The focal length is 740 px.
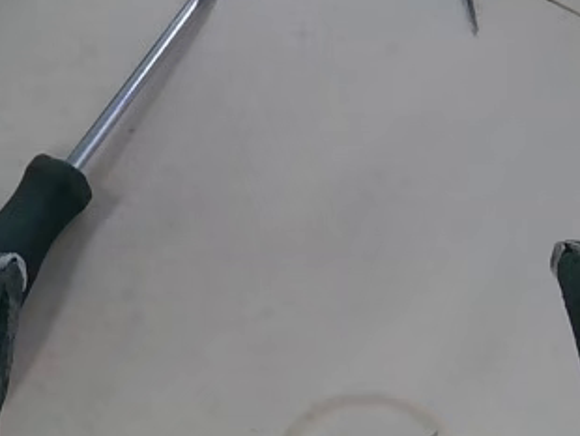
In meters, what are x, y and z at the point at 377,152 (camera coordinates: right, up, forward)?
(0.024, 0.019, 0.212)

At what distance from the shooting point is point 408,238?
0.199 meters

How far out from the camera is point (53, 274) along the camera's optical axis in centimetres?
19.3

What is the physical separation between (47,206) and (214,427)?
7.4 centimetres

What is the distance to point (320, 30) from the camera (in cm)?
23.1

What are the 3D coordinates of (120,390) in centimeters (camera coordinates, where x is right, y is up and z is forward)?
(-4.1, -4.2, 18.0)

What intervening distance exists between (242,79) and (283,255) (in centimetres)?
5.8

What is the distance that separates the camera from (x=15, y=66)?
0.223 meters

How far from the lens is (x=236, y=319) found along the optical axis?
189 mm

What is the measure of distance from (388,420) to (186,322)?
54 mm

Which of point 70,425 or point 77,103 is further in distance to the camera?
point 77,103

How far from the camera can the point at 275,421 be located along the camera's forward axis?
178 millimetres

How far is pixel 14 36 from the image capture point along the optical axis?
228 millimetres

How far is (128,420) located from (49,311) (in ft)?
0.117

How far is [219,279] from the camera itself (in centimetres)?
19.4

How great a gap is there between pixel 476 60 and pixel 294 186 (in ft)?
0.230

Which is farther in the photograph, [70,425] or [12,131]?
[12,131]

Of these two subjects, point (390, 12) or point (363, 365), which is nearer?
point (363, 365)

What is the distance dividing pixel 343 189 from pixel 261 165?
24 mm

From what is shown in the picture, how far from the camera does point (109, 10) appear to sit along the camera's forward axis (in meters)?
0.233

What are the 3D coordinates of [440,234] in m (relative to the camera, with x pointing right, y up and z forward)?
(0.039, -0.004, 0.200)
